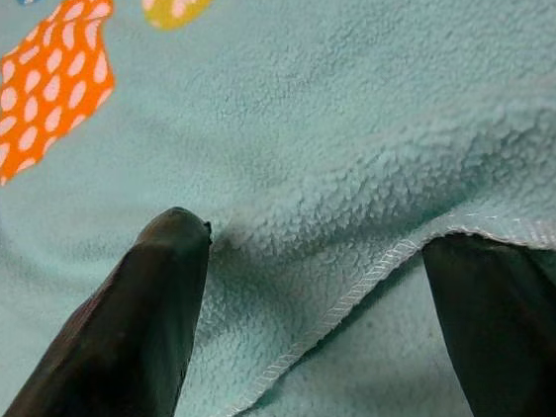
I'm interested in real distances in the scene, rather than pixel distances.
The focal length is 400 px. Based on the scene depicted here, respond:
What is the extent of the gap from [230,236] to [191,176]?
49mm

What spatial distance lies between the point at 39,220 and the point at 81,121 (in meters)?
0.06

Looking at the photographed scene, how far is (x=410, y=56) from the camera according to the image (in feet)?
0.36

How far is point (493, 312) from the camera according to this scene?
6.5 cm

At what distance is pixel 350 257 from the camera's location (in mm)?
98

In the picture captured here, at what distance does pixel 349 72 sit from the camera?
0.12 metres

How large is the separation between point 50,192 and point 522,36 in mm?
216

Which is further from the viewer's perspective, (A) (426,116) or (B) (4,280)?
(B) (4,280)

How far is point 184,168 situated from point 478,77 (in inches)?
4.03

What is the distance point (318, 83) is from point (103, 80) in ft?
0.47

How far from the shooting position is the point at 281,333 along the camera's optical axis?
0.11 m

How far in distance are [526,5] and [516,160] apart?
4.6 cm

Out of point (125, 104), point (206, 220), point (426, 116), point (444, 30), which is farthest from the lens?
point (125, 104)

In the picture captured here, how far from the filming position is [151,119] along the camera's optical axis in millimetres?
178

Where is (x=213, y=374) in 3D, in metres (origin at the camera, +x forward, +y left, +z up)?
(0.121, 0.019, -0.050)

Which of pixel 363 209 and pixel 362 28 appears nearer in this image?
pixel 363 209

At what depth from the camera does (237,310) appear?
0.11 metres

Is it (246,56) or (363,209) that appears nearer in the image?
(363,209)

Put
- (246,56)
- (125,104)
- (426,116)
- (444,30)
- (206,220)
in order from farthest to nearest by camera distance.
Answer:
(125,104) → (246,56) → (206,220) → (444,30) → (426,116)

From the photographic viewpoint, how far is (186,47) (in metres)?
0.18

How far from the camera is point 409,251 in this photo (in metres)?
0.09

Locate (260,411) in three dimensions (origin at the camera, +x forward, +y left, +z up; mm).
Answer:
(114, 5, -58)

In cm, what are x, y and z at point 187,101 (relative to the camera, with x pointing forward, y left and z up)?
(16.6, 3.7, 4.4)
